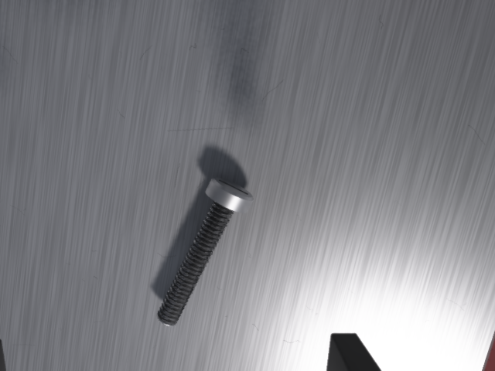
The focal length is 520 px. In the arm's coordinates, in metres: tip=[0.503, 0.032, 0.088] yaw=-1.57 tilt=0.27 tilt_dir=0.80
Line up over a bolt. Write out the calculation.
Bolt: pixel (203, 245)
Where the gripper would land: (201, 265)
Offset right in the image ≈ 0.001 m
Offset up in the image ≈ 0.009 m
Image right, in the arm's axes = (cos(yaw), sin(yaw)) = (cos(-1.57), sin(-1.57)) = (0.001, -1.000)
Image up, in the arm's axes = (-sin(yaw), cos(yaw)) = (1.000, 0.001)
Move = offset right × image right + offset up × image up = 0.001 × (0.001, -1.000) + 0.009 × (1.000, 0.001) = (0.009, -0.001) m
Goal = tip + move = (0.503, 0.032) + (0.009, -0.001) = (0.512, 0.031) m
Length of the move = √(0.009² + (-0.001)²) = 0.009 m
Lined up before the move (within 0.02 m)? 0.009 < 0.02, so yes
